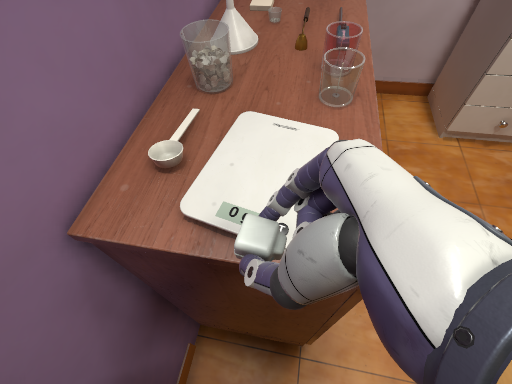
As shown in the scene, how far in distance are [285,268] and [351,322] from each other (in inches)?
41.08

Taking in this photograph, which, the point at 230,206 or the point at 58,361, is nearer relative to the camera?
the point at 230,206

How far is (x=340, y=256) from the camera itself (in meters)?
0.10

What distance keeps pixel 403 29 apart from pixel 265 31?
122.9cm

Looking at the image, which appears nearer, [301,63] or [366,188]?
[366,188]

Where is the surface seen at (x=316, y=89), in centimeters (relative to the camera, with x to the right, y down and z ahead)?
(11.7, -19.7, 50.7)

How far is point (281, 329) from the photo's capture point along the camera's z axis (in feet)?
2.38

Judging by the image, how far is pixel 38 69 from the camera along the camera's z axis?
29.3cm

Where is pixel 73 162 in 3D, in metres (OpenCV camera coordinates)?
(-0.245, -0.040, 0.353)

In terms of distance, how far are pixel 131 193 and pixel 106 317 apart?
0.24 m

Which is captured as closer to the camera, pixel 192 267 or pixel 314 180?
pixel 314 180

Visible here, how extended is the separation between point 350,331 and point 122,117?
1.01 meters

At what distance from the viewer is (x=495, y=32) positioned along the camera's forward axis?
3.756 ft

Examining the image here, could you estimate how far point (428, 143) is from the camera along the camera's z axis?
1.49 meters

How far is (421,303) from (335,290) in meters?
0.04

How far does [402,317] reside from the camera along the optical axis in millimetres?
67

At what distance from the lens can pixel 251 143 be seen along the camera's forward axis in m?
0.41

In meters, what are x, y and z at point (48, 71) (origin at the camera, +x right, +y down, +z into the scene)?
(-0.240, -0.139, 0.304)

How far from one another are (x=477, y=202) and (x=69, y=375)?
1.60 meters

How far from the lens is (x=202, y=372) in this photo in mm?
921

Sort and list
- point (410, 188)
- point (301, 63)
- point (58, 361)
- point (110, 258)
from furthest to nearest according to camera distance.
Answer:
point (301, 63), point (110, 258), point (58, 361), point (410, 188)

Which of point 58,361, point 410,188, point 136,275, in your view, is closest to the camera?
point 410,188

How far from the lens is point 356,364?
91.1 cm
